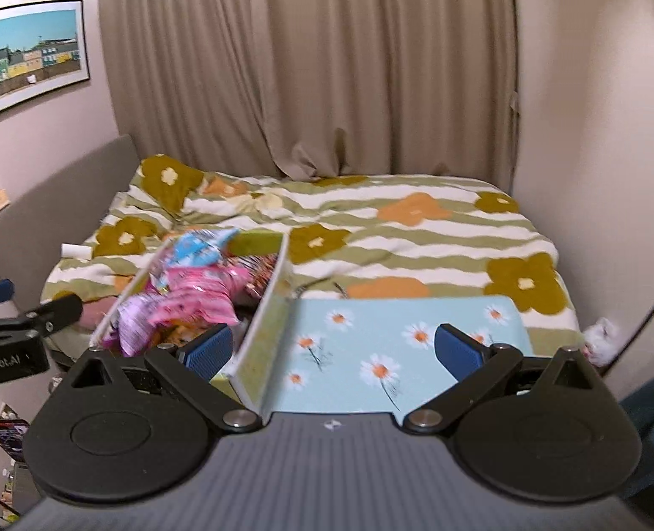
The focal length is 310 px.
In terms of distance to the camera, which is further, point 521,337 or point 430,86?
point 430,86

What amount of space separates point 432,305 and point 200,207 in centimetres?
108.4

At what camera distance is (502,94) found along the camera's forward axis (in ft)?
3.95

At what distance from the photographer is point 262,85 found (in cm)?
126.5

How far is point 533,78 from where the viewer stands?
100.1cm

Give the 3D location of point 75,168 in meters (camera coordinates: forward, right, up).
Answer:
(1.086, -1.200, 0.448)

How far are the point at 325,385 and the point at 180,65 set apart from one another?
5.453 feet

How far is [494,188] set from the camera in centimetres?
136.2

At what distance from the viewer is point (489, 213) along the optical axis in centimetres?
112.6

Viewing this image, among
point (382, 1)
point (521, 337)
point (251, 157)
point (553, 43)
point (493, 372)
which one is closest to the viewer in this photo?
point (493, 372)

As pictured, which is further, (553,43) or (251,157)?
(251,157)

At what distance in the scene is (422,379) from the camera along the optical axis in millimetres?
435

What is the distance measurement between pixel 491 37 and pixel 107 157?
2043mm

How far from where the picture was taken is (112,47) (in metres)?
1.15

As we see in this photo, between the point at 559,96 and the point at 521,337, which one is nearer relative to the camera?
the point at 521,337

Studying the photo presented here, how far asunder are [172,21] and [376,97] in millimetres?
1156

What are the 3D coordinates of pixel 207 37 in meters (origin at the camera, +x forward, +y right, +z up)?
(1.187, -0.602, 1.130)

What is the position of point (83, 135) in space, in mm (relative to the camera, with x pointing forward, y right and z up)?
(1194, -1300, 675)

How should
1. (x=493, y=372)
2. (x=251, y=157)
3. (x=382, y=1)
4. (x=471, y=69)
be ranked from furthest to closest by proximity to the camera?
1. (x=251, y=157)
2. (x=471, y=69)
3. (x=382, y=1)
4. (x=493, y=372)

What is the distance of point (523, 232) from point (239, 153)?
4.728 feet

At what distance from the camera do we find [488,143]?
139.9cm

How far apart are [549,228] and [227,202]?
1404mm

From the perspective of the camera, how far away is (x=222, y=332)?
0.390 ft
